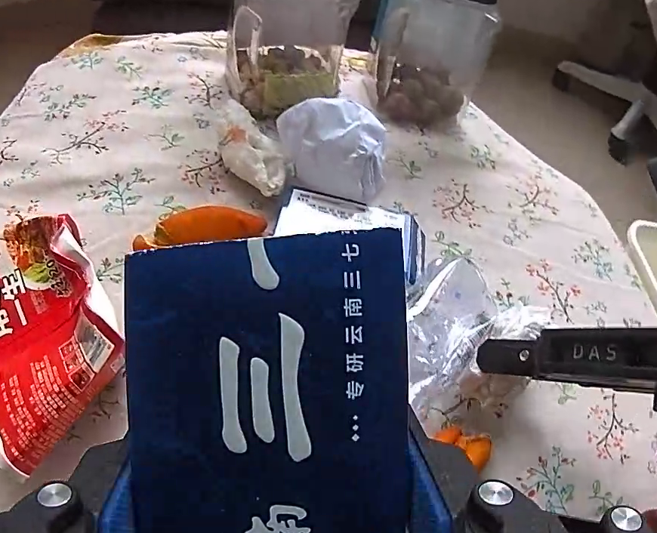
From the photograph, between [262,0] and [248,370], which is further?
[262,0]

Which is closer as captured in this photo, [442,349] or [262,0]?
[442,349]

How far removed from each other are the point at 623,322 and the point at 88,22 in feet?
4.25

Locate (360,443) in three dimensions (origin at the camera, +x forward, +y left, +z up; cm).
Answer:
(8.9, -0.7, -3.5)

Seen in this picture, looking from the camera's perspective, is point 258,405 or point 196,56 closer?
point 258,405

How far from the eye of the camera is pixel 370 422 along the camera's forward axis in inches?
3.55

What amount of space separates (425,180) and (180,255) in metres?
0.32

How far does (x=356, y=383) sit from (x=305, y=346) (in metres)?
0.01

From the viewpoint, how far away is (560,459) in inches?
9.80

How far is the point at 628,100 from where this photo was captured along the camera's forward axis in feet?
3.74

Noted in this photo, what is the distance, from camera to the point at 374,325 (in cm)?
9.3

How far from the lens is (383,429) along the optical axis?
90 millimetres

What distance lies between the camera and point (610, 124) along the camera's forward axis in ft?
3.85

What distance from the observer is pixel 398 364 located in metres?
0.09

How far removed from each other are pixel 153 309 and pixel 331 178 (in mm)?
233

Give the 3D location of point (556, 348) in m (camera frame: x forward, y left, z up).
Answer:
(0.175, -0.095, -0.032)

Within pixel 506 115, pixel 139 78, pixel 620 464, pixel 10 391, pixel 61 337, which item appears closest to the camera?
pixel 10 391

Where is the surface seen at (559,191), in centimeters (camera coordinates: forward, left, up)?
(41.7, -22.9, 7.5)

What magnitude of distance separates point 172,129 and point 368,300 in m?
0.33

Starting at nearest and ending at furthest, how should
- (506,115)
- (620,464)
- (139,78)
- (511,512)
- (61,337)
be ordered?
1. (511,512)
2. (61,337)
3. (620,464)
4. (139,78)
5. (506,115)

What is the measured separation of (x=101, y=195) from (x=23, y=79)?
2.637ft

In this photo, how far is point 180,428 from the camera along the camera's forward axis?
87mm

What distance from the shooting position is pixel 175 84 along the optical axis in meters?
0.40
